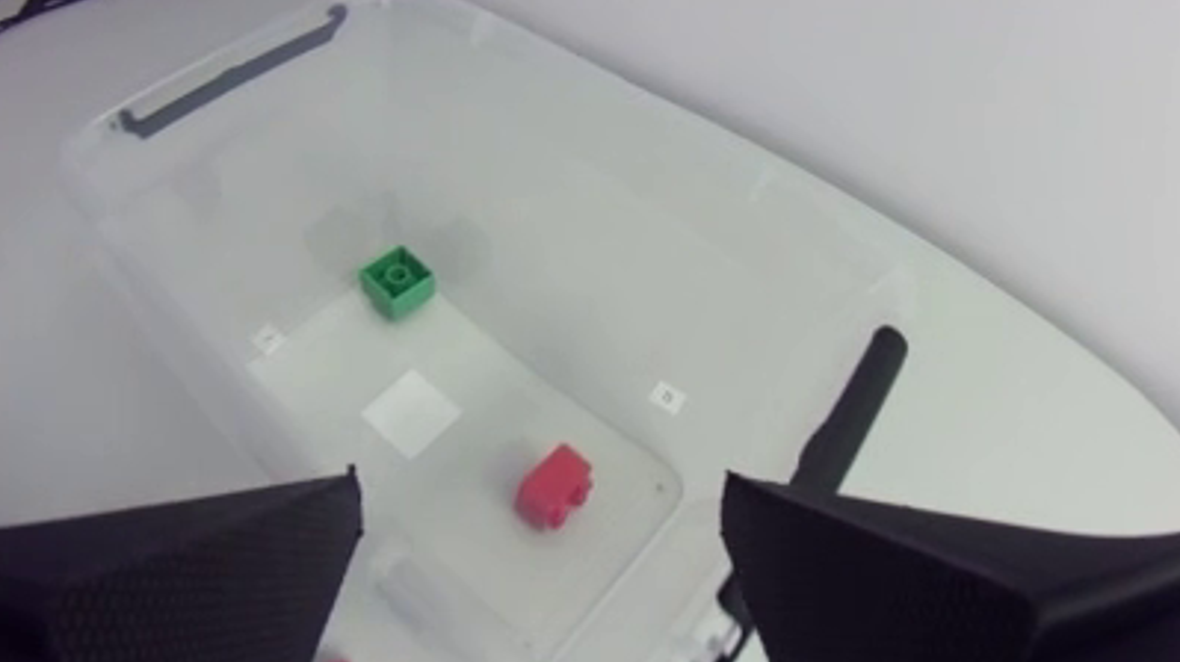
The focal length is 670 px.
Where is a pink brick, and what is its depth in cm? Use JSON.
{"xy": [560, 486], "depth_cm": 30.7}
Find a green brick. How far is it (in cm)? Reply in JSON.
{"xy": [394, 276], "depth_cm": 38.1}
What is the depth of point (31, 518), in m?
0.28
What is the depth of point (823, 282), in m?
0.23
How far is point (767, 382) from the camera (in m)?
0.27
